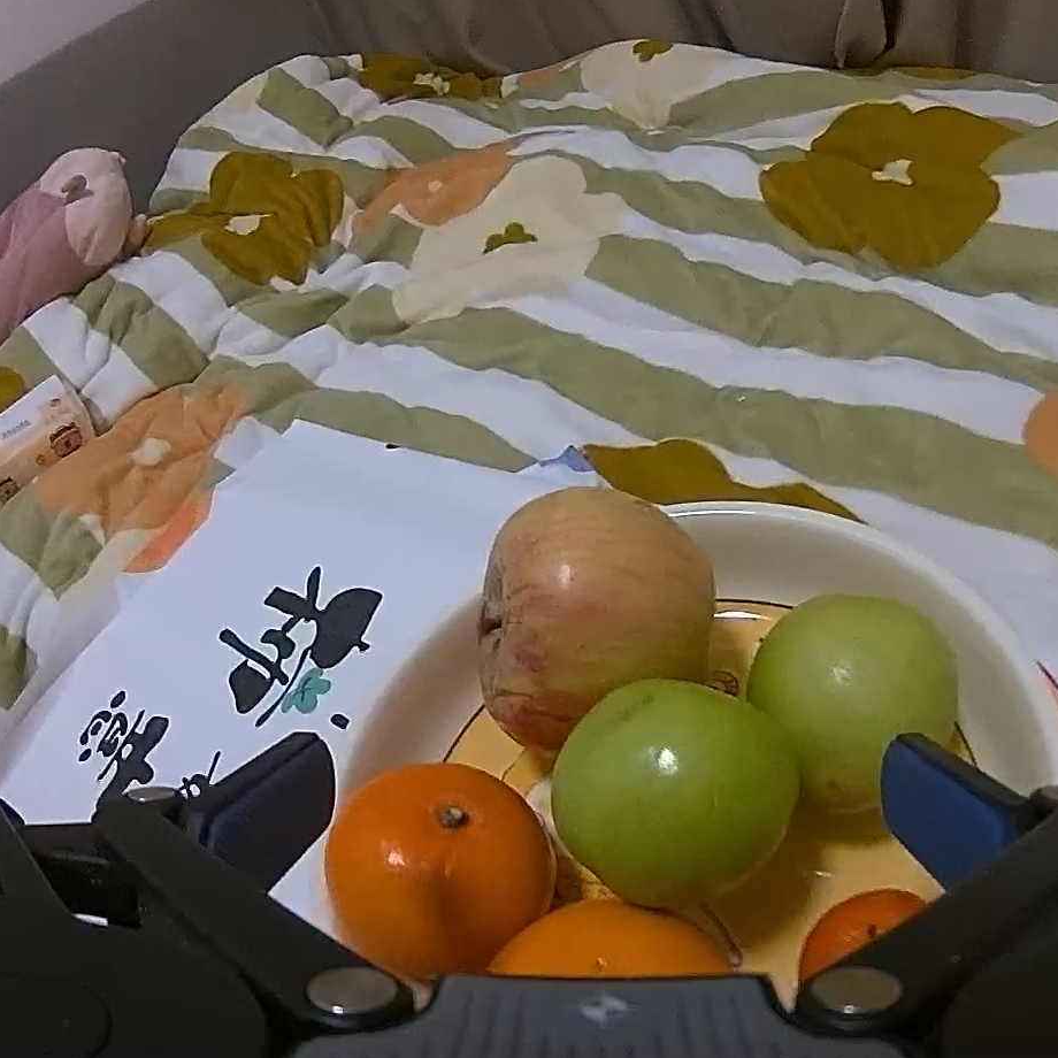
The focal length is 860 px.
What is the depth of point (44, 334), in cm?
87.7
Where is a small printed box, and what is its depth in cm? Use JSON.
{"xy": [23, 441], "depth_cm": 77.1}
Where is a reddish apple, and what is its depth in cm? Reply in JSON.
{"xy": [599, 620], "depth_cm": 20.7}
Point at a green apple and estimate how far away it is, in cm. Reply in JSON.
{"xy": [673, 792], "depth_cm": 17.2}
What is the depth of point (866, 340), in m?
0.644
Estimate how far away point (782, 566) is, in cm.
26.3
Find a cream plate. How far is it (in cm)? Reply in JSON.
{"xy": [989, 626], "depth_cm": 21.5}
